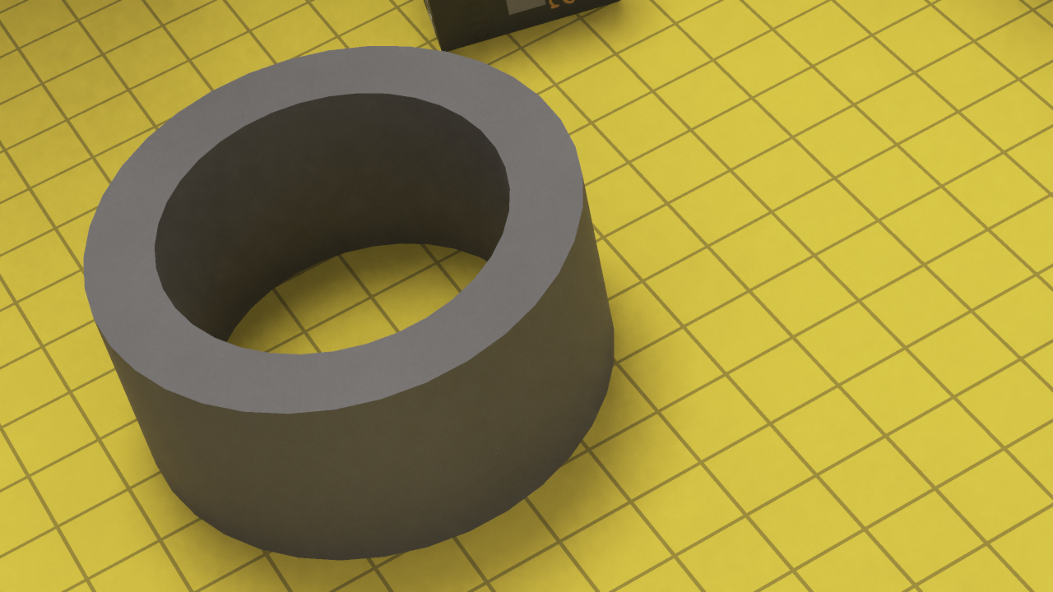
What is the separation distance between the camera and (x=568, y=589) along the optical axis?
1.670 feet

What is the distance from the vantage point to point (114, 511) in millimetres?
543

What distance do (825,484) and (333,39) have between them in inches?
7.67

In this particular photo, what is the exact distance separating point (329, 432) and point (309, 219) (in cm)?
9.4

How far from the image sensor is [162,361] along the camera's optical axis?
1.654 ft

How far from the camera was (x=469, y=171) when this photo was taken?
55.3 centimetres

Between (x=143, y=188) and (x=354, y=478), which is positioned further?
(x=143, y=188)

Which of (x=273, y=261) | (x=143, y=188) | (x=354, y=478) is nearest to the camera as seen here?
(x=354, y=478)

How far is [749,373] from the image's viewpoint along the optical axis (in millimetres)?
540

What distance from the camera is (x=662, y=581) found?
507 millimetres

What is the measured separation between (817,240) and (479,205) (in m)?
0.076

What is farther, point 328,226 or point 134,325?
point 328,226

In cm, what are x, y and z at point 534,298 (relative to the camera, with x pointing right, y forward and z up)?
(0.2, 49.9, 0.0)

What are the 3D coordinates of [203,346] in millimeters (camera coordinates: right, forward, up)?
(-65, 505, -10)

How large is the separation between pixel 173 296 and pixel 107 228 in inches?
0.80

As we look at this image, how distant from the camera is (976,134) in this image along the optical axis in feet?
1.897

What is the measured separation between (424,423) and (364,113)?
0.089 meters

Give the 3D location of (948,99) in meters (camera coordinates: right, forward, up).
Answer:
(0.099, 0.588, 0.046)

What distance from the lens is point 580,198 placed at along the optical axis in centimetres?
51.6

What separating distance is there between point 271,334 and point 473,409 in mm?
87

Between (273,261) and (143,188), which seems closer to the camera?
(143,188)

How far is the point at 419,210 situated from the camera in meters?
0.574

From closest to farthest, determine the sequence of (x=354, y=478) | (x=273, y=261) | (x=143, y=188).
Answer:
1. (x=354, y=478)
2. (x=143, y=188)
3. (x=273, y=261)
